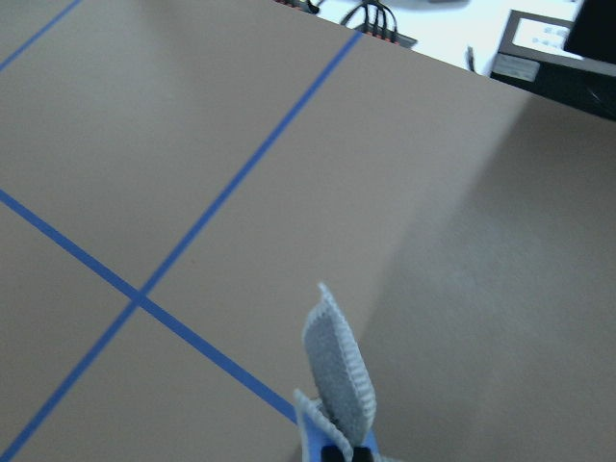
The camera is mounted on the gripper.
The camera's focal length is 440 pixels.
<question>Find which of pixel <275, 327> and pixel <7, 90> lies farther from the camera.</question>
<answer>pixel <7, 90></answer>
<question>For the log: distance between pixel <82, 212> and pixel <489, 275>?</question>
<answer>roughly 41.5 centimetres</answer>
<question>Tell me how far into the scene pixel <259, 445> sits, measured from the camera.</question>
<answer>roughly 35.2 centimetres</answer>
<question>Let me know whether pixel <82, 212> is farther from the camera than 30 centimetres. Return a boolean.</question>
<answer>true</answer>
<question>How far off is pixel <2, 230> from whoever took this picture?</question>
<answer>roughly 47.8 centimetres</answer>
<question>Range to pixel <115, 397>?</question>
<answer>roughly 38.2 centimetres</answer>
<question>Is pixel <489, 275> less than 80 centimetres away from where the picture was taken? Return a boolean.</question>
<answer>true</answer>
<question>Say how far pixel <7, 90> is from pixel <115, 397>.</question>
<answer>roughly 44.4 centimetres</answer>
